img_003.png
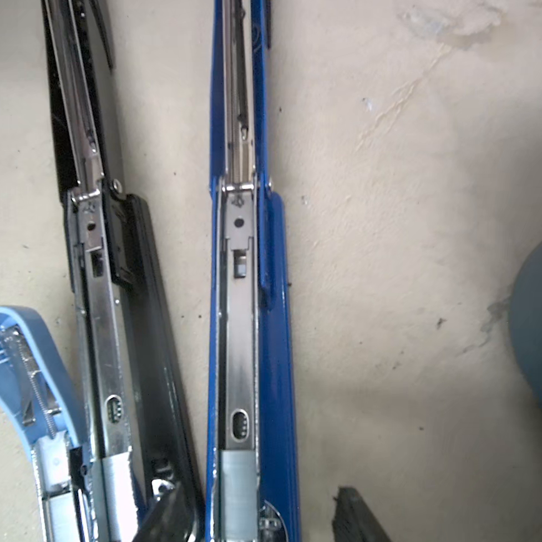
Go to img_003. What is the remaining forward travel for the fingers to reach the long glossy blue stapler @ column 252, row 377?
45mm
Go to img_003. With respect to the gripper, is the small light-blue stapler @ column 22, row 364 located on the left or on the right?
left
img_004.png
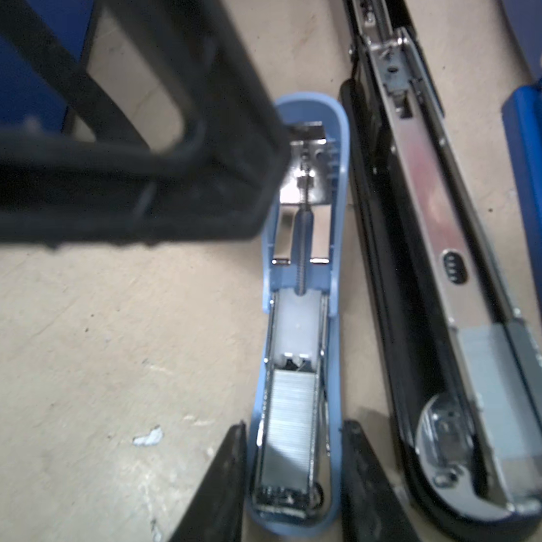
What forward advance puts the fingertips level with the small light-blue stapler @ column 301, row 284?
24mm
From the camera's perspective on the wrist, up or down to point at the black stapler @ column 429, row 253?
up
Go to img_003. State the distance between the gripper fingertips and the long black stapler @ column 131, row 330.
86mm
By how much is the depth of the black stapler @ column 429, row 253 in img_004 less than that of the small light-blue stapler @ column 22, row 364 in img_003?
66mm
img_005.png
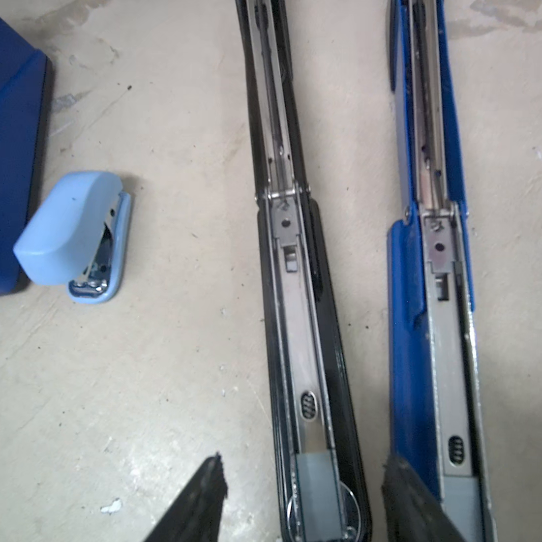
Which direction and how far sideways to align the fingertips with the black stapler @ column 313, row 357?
5mm right
